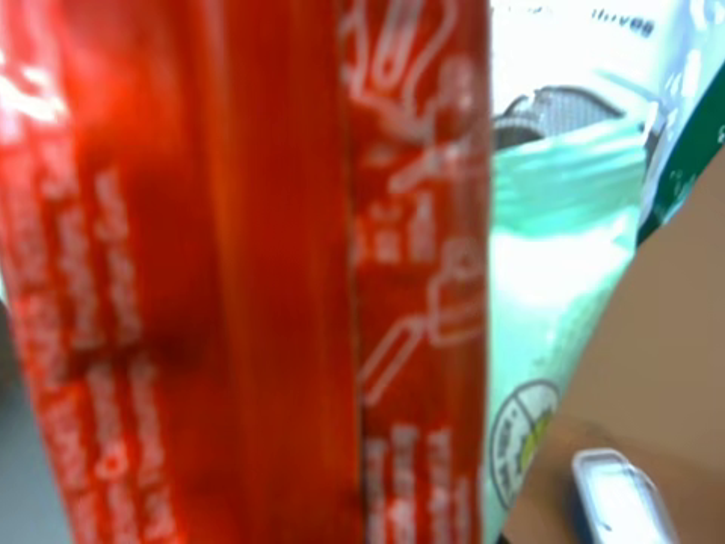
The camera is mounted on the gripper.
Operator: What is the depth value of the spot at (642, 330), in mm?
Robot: Close to 646 mm.
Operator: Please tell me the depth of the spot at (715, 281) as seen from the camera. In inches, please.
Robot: It's roughly 23.4 in from the lens.
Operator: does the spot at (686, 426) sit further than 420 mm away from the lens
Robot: Yes.
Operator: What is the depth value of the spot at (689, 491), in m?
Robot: It's 0.759 m away.
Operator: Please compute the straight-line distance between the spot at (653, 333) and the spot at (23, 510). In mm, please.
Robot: Straight line: 737 mm.
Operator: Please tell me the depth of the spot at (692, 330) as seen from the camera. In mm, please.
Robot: I'd say 634 mm.
